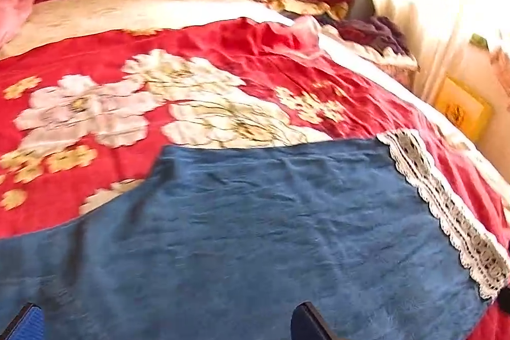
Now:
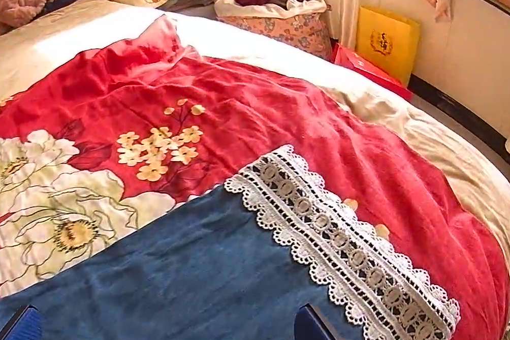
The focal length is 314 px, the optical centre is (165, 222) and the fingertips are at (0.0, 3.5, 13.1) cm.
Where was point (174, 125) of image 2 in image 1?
[322, 96]
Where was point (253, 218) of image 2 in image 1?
[393, 164]
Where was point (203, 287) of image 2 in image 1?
[369, 188]
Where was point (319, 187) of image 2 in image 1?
[432, 163]
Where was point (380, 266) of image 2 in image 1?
[469, 220]
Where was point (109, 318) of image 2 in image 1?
[303, 187]
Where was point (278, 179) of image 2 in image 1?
[409, 147]
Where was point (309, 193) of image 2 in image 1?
[426, 163]
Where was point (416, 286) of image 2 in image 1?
[490, 239]
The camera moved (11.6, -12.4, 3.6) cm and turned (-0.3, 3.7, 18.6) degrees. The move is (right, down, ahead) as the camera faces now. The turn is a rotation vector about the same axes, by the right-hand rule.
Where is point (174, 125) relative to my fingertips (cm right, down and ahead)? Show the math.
Match in image 1: (322, 96)
Lens distortion: too large to triangulate
Estimated depth ≈ 34.7 cm
Right of the camera ≈ 1.1 cm
Down from the camera ≈ -11.2 cm
From the fingertips = (right, down, depth) − fingertips = (1.1, -11.2, 34.7) − (0.0, 3.5, 13.1) = (1.1, -14.7, 21.6) cm
Would closing now pinch that exact spot? no
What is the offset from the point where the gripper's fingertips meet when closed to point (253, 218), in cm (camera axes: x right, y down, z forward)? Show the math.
Match in image 1: (393, 164)
Lens distortion: too large to triangulate
Estimated depth ≈ 22.5 cm
Right of the camera ≈ 6.5 cm
Down from the camera ≈ -0.3 cm
From the fingertips = (right, down, depth) − fingertips = (6.5, -0.3, 22.5) − (0.0, 3.5, 13.1) = (6.5, -3.8, 9.4) cm
Would closing now pinch that exact spot? no
